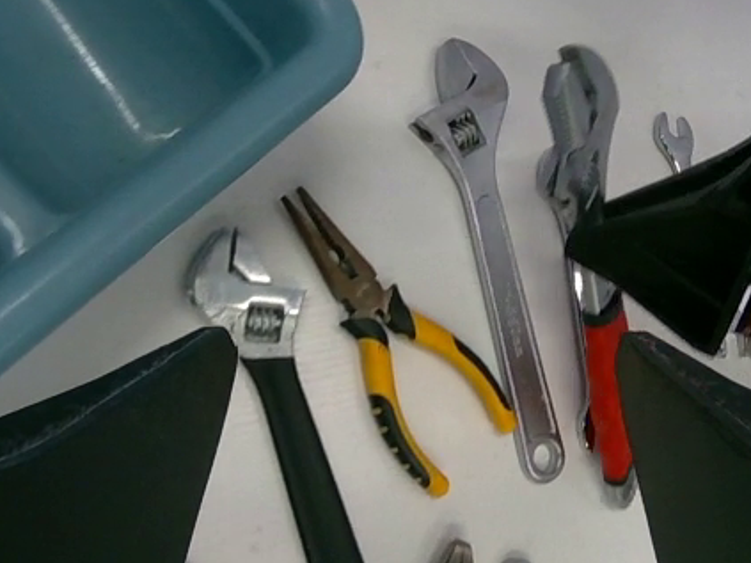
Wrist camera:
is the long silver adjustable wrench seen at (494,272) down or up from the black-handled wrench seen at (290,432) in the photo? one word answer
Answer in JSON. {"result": "up"}
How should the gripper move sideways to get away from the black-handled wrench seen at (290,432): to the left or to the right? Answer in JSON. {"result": "right"}
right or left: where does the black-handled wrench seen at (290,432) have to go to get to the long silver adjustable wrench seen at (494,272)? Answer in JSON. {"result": "right"}
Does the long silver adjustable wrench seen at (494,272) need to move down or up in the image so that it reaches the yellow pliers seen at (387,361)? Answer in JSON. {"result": "down"}
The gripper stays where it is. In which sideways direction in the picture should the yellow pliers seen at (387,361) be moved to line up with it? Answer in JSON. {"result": "right"}
